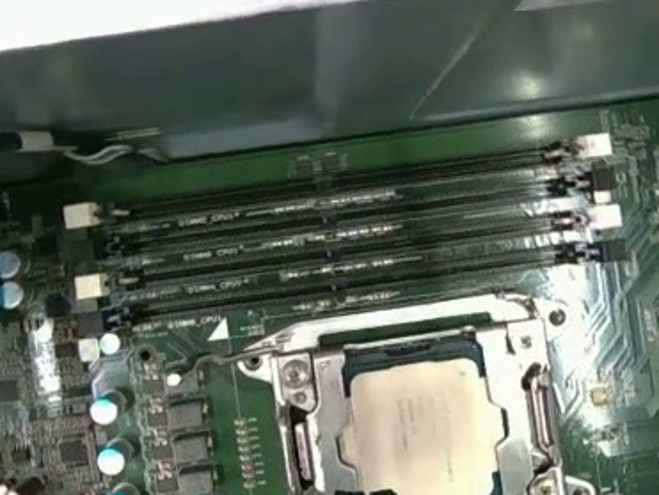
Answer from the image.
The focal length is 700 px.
Check whether the distance from the camera to the point at (613, 215) is below 110 mm. True or false?
false
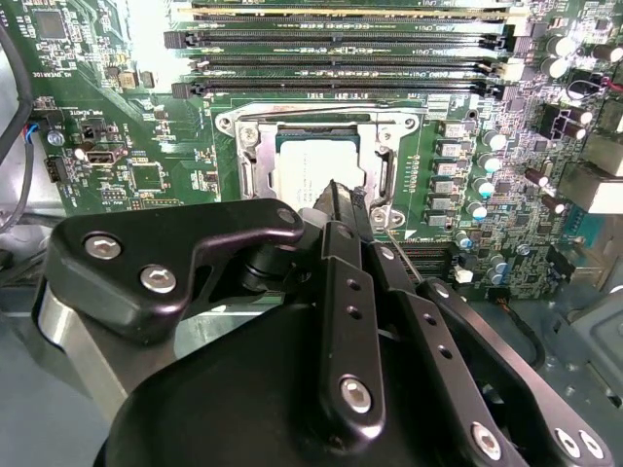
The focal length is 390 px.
Check whether the distance from the camera to the point at (135, 140) is below 120 mm. True or false?
false
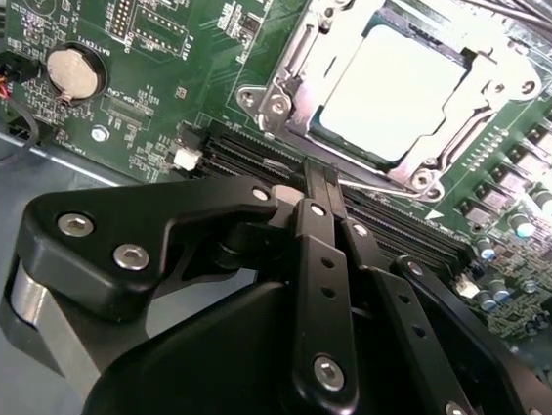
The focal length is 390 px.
Check whether the distance from the camera to the point at (260, 262) is below 89 mm. True or false?
false
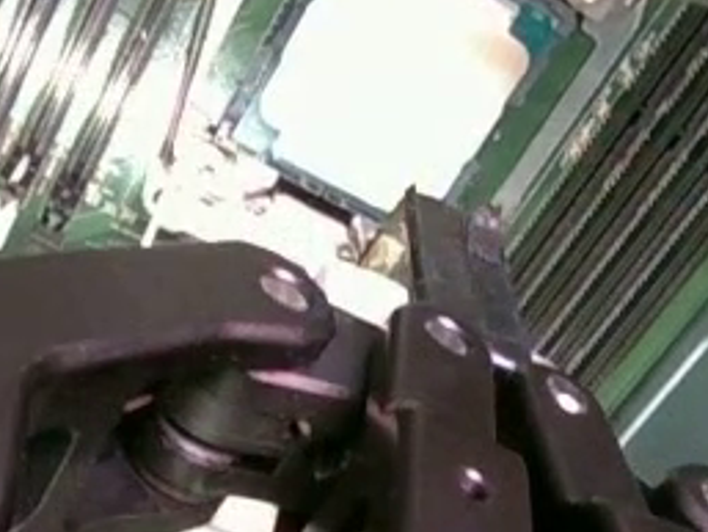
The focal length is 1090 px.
Check whether the distance from the camera to the point at (557, 334) is below 120 mm. True or false?
false
